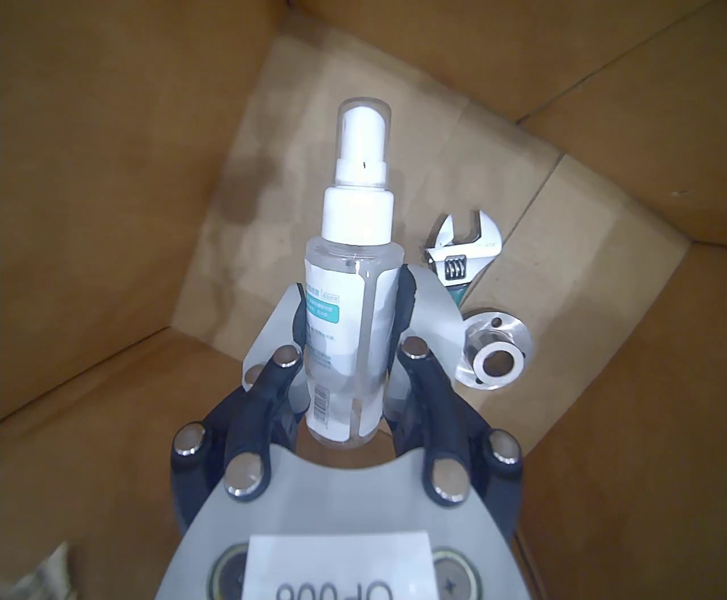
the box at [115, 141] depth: 0.091 m
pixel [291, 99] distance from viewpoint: 0.150 m
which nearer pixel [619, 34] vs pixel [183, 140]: pixel [619, 34]
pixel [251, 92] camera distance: 0.148 m
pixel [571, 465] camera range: 0.165 m
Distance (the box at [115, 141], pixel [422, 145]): 0.141 m
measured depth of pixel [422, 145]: 0.152 m
